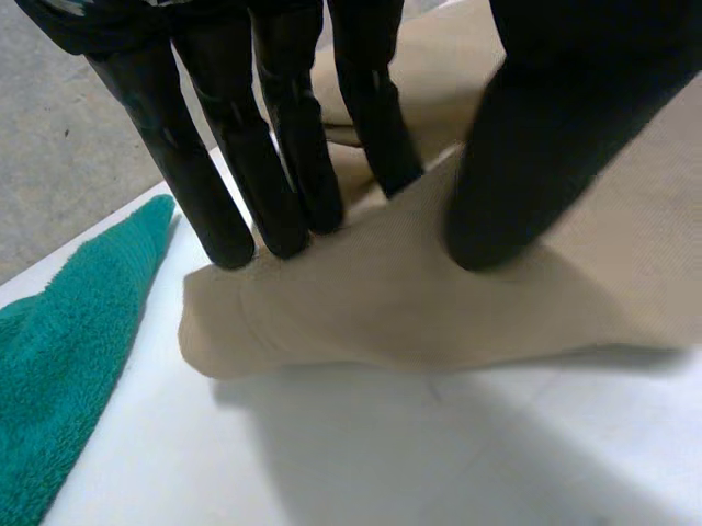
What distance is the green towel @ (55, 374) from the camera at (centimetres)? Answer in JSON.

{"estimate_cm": 19.4}

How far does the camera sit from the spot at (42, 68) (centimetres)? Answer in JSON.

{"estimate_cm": 45.7}

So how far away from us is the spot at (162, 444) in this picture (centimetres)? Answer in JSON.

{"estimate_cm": 15.8}

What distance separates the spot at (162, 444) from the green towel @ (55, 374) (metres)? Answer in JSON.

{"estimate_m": 0.076}

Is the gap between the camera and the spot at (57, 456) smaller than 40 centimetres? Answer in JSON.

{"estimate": true}

